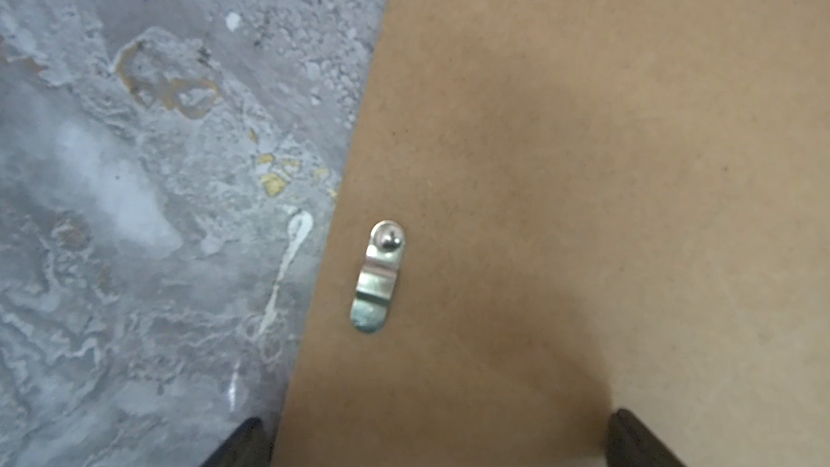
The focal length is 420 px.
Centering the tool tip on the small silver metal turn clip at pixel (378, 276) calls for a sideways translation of 0.012 meters to the left.
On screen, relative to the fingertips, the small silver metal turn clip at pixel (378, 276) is higher.
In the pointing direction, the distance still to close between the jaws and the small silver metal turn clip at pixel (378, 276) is 0.014 meters.
